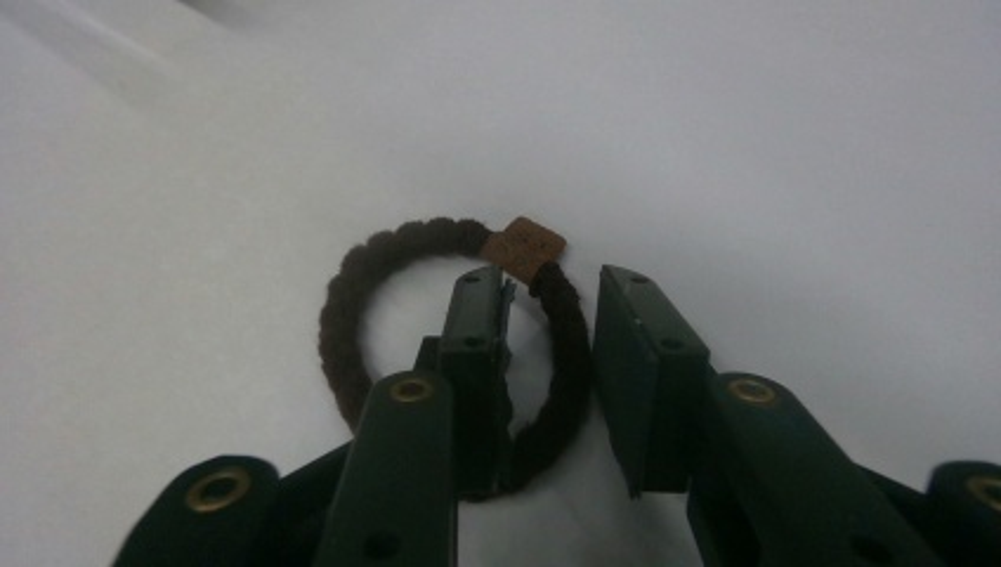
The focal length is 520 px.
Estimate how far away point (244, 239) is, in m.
0.135
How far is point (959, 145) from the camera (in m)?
0.133
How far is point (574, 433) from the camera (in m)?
0.106
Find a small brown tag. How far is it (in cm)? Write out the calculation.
Position in the image: (520, 249)
Opposite edges: (498, 232), (544, 261)
Span in pixels = √((544 − 498)² + (261 − 232)²) = 54 px
Real span ≈ 1.3 cm
Distance = focal length × real span / span in pixels = 520 × 1.3 / 54 = 12.5 cm
